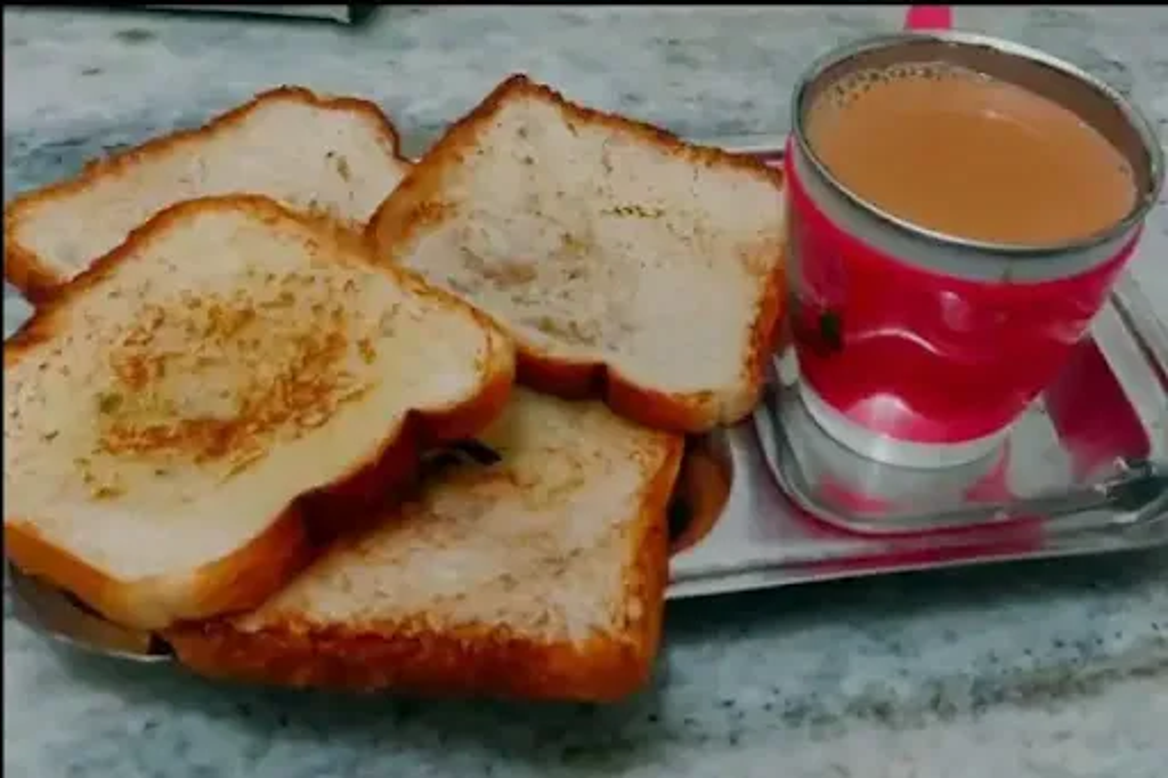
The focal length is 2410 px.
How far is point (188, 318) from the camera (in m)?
0.50
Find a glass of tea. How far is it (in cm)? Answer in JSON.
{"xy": [950, 233], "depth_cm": 46.7}
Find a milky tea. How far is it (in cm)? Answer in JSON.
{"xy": [970, 156], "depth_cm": 49.0}
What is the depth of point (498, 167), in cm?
55.0
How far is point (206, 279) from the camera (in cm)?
50.6
